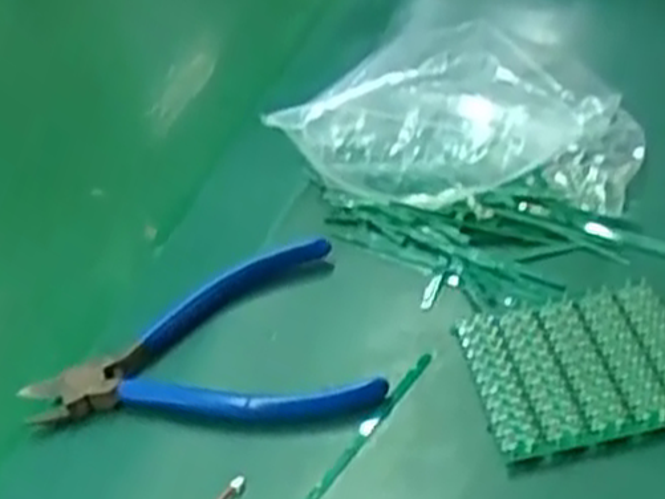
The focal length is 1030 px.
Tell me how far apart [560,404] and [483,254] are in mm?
105

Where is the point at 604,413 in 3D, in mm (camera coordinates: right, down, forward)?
(107, 65, 397)

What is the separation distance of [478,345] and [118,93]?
93.2cm

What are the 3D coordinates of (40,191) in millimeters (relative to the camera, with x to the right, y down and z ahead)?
(-314, -62, 1177)

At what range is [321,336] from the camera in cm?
46.9

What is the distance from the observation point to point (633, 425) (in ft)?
1.285

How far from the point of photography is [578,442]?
1.275 ft

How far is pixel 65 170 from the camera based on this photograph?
120.3 cm

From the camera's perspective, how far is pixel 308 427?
0.421 meters

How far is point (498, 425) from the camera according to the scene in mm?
401

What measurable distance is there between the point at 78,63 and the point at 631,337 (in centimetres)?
95.4

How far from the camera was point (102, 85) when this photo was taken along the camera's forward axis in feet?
4.131

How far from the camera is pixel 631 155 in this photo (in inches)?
20.86

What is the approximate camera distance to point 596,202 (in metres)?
0.501

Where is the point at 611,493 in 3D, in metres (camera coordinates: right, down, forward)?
(0.103, 0.090, 0.372)

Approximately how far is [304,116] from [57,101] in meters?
0.738

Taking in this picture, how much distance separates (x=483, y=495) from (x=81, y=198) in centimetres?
91.9

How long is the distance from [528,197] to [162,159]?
841 mm
